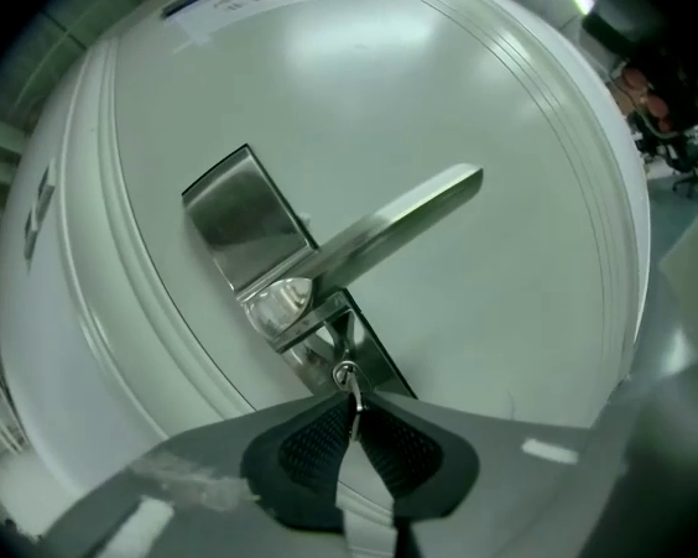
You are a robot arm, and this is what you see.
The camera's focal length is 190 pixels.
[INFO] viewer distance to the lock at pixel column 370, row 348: 13.1 cm.
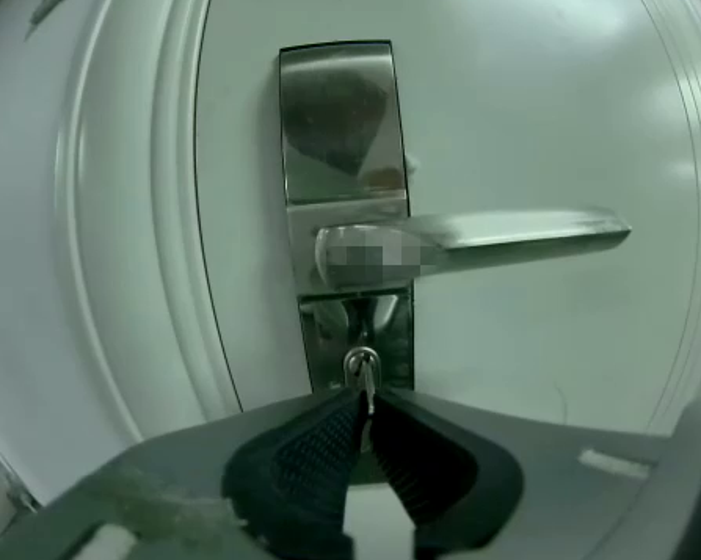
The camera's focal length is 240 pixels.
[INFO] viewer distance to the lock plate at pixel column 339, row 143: 10.9 cm.
